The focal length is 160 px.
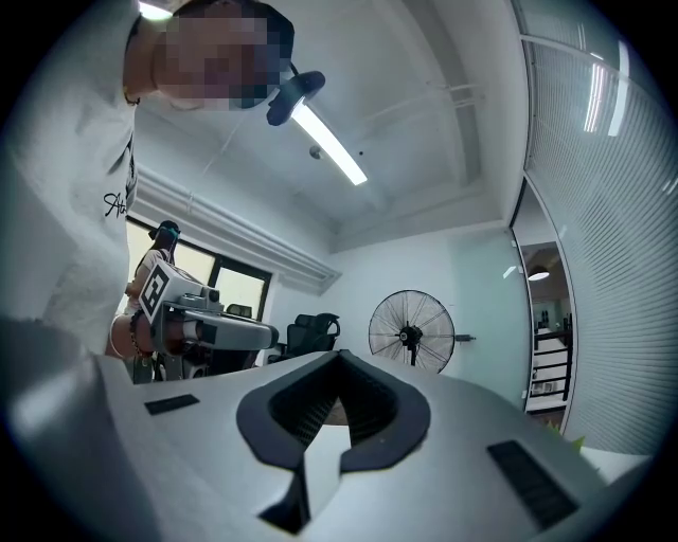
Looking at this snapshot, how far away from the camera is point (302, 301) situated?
289.4 centimetres

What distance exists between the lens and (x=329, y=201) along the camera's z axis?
3.002 m

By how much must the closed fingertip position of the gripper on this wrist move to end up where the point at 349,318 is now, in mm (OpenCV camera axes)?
(133, 721, 2532)

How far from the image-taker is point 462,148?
1.562 meters

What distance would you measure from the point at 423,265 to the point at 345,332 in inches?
64.02

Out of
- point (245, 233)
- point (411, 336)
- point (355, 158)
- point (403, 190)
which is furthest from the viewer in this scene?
point (403, 190)

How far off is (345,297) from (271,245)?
1518 mm

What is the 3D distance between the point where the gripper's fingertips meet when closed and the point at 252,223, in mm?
2110

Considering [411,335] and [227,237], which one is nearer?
[411,335]

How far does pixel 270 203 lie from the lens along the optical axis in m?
2.451

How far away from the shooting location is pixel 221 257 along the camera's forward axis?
206.8 centimetres

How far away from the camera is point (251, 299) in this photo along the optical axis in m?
2.404

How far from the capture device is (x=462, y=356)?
1.460m

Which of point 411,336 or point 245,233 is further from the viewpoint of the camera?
point 245,233

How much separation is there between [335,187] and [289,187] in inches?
33.76

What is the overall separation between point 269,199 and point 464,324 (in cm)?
335.6

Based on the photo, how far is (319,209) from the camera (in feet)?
10.519

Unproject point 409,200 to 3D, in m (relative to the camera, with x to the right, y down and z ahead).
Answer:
(1.244, -1.318, 2.665)

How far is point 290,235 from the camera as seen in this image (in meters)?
2.721

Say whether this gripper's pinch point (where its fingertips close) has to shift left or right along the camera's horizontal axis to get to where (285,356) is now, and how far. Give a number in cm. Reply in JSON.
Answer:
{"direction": "left", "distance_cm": 58.0}

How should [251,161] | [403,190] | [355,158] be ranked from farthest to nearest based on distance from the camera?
[403,190]
[251,161]
[355,158]

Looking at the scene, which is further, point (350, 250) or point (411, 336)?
point (350, 250)

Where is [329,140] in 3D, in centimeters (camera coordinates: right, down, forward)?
(-12.3, -140.3, 141.1)

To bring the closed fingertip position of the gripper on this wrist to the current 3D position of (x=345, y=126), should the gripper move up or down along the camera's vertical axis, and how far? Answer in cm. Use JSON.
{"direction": "up", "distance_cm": 199.8}

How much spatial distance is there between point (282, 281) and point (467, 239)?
9.423ft

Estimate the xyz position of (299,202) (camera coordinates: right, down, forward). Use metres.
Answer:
(-0.824, -1.358, 2.917)

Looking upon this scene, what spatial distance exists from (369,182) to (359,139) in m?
0.677
